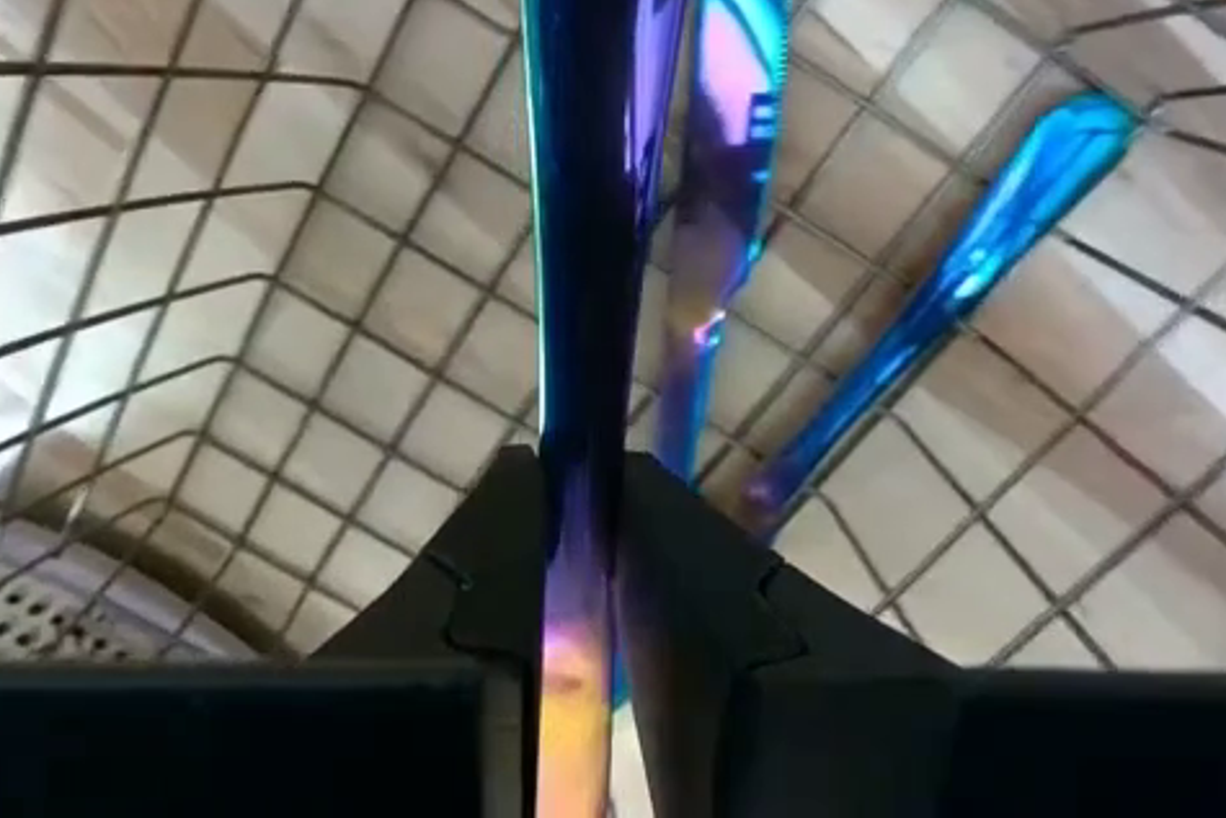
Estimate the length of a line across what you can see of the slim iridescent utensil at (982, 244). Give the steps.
Actual span: about 12.8 cm
Edge pixels: (740, 506), (1114, 102)
Span in the image = sqrt((1114 - 740)^2 + (506 - 102)^2) = 551 px
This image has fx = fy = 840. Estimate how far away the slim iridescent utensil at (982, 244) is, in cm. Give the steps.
Distance from the camera = focal length * actual span / span in the image = 840 * 12.8 / 551 = 19.5 cm
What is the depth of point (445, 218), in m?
0.218
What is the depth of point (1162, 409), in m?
0.207
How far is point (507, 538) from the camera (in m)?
0.080
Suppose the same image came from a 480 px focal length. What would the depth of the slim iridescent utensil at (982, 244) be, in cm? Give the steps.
Distance from the camera = focal length * actual span / span in the image = 480 * 12.8 / 551 = 11.2 cm
